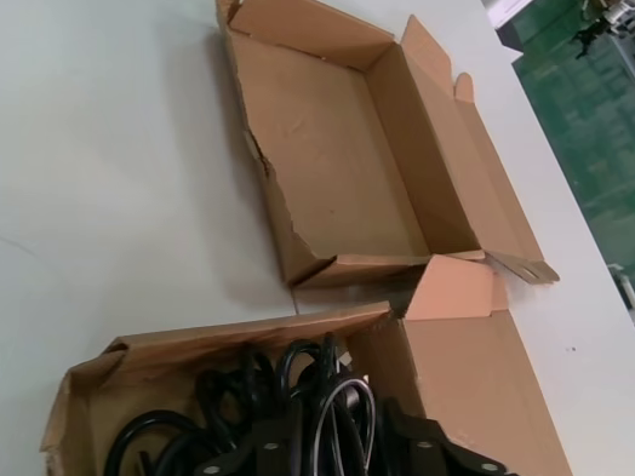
Which sits closer to the camera, the point at (284, 13) or the point at (15, 26), in this frame? Answer in a sentence.
Answer: Between the point at (284, 13) and the point at (15, 26), the one that comes first in depth is the point at (15, 26).
Which of these two is further from the camera: the point at (101, 428), the point at (312, 10)? Answer in a sentence.
Answer: Out of the point at (101, 428) and the point at (312, 10), the one further from the camera is the point at (312, 10).
What depth would a depth sensor at the camera report for the point at (131, 293)? Answer in a sentence.
Answer: In this image, the depth of the point at (131, 293) is roughly 26.9 cm.
Between the point at (115, 327) and the point at (442, 199), what's closest to the camera? Answer in a sentence.
Answer: The point at (115, 327) and the point at (442, 199) differ in depth, and the closer of them is the point at (115, 327).
What distance separates the point at (442, 199) from the point at (101, 428)? Reply in plain English.
Answer: Straight-line distance, the point at (442, 199) to the point at (101, 428): 31.8 cm.
